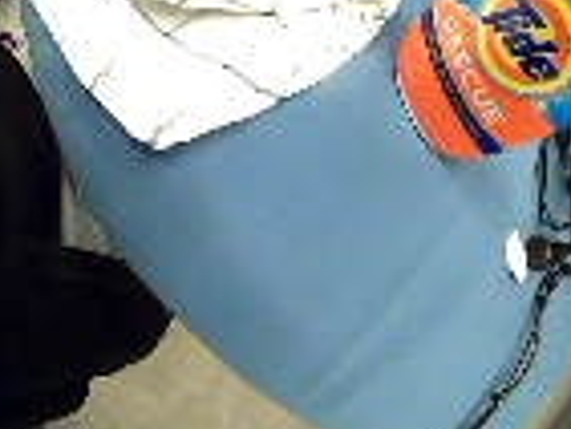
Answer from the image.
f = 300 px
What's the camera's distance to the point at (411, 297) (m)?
Around 0.212 metres
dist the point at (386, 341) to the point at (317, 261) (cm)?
Around 8.5 centimetres
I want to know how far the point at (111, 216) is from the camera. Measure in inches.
Around 6.9 inches
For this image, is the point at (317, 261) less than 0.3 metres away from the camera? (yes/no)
Yes
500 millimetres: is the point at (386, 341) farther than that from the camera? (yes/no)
No
